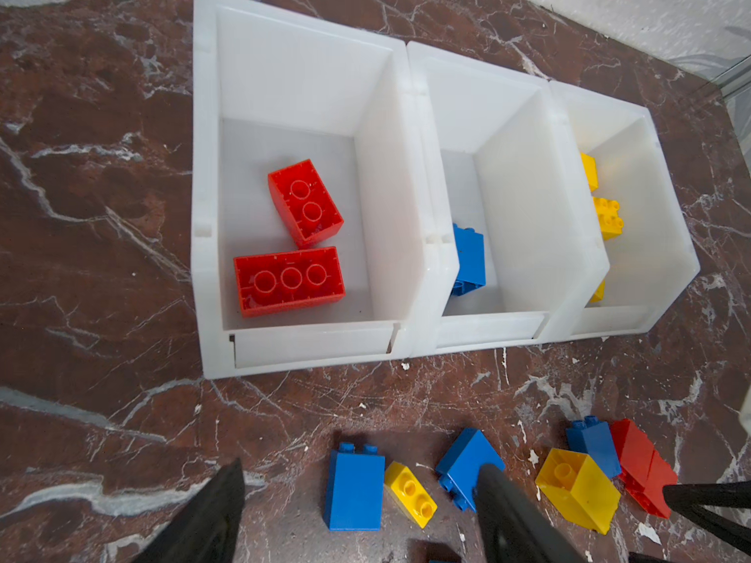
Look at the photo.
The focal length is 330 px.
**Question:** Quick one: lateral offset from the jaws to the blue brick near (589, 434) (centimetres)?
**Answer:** 18.6 cm right.

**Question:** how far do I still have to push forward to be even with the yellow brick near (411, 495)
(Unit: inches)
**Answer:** 2.5 in.

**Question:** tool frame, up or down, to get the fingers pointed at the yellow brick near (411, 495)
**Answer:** Down.

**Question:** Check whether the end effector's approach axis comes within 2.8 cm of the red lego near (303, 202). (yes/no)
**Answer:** No.

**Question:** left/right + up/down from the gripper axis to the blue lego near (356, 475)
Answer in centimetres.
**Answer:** 0.1 cm left; 9.1 cm down.

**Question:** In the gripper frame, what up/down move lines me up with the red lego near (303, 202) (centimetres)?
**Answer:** 4.0 cm up.

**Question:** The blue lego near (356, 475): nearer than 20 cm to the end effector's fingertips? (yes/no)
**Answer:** Yes.

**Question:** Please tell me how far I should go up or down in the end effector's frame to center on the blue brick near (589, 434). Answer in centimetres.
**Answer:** 12.6 cm down.

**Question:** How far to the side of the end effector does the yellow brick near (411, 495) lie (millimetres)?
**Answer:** 32 mm right.

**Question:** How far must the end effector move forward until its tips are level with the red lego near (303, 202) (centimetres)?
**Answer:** 16.0 cm.

